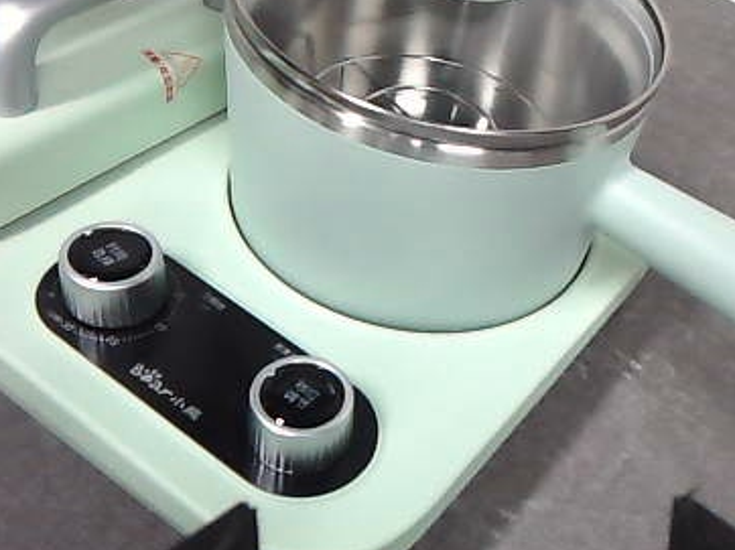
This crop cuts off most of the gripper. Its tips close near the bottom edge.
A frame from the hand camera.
### fingers to the lid near x=439, y=25 how far
Use inches. Digits only.
9

